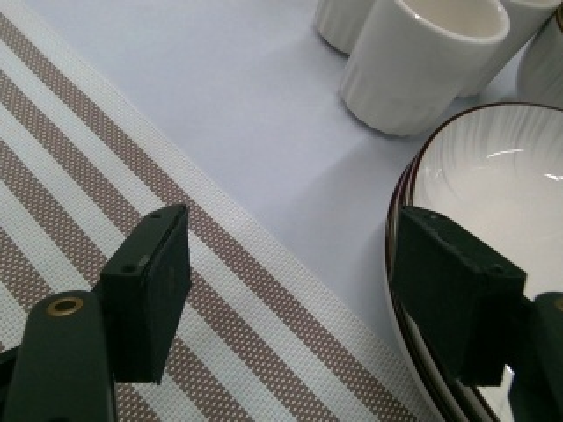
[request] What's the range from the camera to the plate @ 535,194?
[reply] 208 millimeters
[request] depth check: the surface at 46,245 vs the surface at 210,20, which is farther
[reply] The surface at 210,20
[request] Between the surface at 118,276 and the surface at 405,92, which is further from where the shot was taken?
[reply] The surface at 405,92
